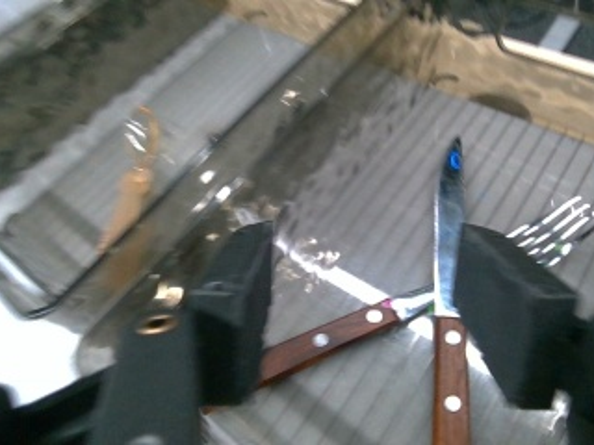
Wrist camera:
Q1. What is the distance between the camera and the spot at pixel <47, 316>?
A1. 5.6 inches

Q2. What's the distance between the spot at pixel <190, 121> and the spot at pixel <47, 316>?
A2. 7.1 inches

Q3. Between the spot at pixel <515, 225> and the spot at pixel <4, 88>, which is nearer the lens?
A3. the spot at pixel <515, 225>

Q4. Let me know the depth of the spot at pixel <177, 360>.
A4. 2.5 inches

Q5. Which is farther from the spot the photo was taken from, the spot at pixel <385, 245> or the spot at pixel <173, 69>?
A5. the spot at pixel <173, 69>

